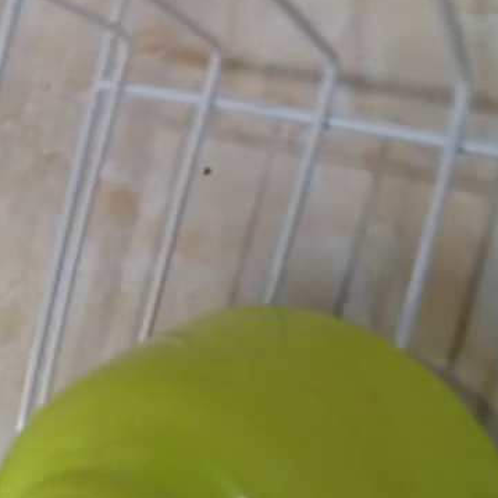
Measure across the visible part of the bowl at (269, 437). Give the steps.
True size: about 8.0 cm
Opposite edges: (27, 427), (482, 427)
Size in pixels = 482 - 27 = 455 px
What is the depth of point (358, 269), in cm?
16.3
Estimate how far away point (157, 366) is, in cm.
11.6
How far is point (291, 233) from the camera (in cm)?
17.3
